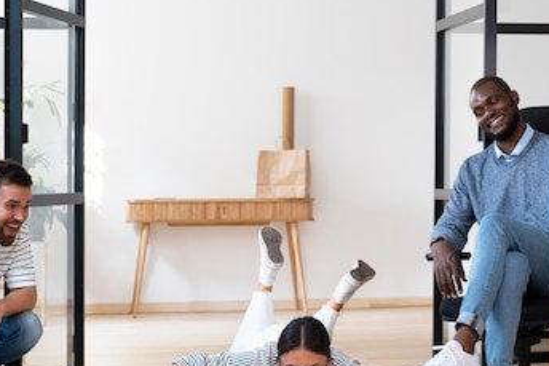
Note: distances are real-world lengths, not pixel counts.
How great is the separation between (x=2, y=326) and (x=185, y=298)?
376 centimetres

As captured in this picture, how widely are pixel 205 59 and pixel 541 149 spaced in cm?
413

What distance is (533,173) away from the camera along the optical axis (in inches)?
175

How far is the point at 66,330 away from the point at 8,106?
39.6 inches

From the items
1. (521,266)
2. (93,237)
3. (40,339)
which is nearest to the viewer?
(521,266)

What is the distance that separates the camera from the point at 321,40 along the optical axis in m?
8.41

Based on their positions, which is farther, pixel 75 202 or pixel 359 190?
pixel 359 190

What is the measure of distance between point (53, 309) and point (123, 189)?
3.24 meters

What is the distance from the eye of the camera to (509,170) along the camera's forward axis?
449 cm

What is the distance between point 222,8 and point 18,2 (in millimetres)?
3788

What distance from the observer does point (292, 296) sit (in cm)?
834

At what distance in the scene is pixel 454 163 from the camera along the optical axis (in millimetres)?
5559

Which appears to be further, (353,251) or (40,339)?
(353,251)

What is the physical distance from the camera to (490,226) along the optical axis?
13.6 ft

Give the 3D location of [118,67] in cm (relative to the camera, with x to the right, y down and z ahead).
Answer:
(-96, -71, 824)

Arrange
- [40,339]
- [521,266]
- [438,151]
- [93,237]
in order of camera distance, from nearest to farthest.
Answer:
[521,266], [40,339], [438,151], [93,237]

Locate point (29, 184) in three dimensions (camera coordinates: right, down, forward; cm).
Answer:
(-81, 1, 441)

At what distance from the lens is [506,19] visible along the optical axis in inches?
200

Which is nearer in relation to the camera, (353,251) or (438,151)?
(438,151)

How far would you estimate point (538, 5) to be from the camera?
508 centimetres

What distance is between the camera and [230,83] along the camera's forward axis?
8.33 meters

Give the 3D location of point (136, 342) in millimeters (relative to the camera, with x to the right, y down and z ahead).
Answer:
(-694, 804, 6686)

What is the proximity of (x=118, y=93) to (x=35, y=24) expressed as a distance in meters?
3.38
